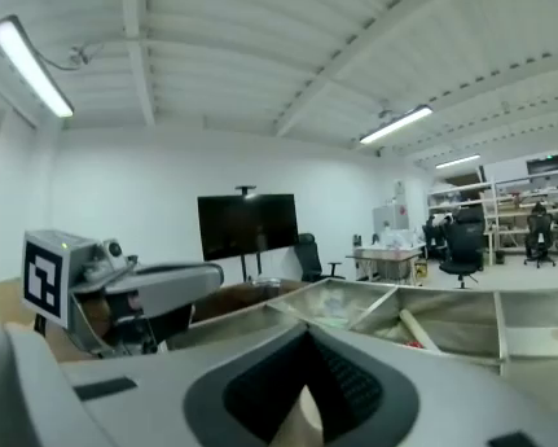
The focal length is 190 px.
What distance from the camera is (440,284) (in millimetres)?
2537

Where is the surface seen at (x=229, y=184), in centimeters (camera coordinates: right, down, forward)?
(-70.1, -54.6, 274.6)

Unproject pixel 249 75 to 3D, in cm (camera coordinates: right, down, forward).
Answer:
(-35.9, -156.7, 181.6)

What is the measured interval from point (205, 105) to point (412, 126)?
3321 mm

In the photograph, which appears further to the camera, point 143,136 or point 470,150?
point 470,150

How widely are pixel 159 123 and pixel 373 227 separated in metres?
4.020

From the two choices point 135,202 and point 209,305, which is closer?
point 209,305

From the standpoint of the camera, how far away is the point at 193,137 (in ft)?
8.439

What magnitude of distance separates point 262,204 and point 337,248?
1.609 metres

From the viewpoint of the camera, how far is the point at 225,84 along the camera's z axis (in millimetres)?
1925

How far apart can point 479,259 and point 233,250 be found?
3131 mm

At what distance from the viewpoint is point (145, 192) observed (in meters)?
2.354

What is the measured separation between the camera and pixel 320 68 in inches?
67.36

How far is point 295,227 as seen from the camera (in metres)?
2.660

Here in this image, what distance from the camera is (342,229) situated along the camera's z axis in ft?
10.944

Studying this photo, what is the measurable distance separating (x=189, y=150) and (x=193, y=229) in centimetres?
108.0

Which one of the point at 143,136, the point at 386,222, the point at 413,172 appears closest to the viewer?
the point at 143,136

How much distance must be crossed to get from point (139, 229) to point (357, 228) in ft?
11.378

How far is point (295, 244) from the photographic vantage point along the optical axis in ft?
8.730

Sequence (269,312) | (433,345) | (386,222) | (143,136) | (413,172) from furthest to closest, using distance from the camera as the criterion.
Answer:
(413,172), (386,222), (143,136), (269,312), (433,345)

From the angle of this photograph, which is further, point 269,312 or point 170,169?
point 170,169

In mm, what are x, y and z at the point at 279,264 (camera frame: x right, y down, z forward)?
(-7, 631, 2960)

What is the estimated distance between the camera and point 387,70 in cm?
162.4
